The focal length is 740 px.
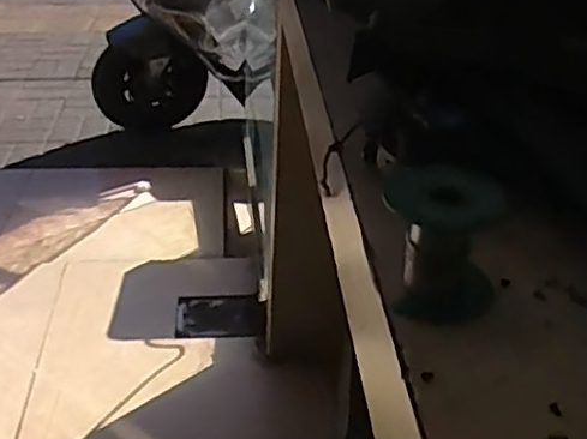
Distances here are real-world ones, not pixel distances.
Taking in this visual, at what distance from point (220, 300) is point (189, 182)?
518mm

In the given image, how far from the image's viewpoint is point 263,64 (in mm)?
1935

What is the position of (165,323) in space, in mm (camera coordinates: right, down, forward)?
(-265, 214, 1524)

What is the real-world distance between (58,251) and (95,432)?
21.85 inches

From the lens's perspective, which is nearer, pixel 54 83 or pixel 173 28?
pixel 173 28

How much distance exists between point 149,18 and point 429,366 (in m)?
1.710

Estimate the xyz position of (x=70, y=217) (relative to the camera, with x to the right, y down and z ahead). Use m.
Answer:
(-0.555, -0.004, 1.843)

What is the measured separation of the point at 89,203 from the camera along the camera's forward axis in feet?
6.292

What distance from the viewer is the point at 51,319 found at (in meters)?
1.479

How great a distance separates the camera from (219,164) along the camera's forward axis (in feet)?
7.362

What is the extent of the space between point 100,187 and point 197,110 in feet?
1.640

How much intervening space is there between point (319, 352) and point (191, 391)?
25.5 cm

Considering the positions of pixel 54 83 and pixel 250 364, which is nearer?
pixel 250 364

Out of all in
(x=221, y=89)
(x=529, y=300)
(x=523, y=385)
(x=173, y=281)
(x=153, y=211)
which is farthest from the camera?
(x=221, y=89)

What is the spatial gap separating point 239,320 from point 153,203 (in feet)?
1.679

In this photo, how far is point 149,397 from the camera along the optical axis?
4.470 ft

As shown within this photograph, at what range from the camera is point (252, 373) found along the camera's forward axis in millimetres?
1389

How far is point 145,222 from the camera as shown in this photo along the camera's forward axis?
5.972ft

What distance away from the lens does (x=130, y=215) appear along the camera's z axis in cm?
185.0

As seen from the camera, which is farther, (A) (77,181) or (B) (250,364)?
(A) (77,181)

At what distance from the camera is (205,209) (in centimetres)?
189.2

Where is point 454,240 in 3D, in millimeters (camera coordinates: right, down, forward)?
(91, 12, 418)

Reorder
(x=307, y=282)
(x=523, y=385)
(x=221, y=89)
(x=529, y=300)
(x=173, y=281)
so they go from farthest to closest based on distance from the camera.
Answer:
(x=221, y=89)
(x=173, y=281)
(x=307, y=282)
(x=529, y=300)
(x=523, y=385)
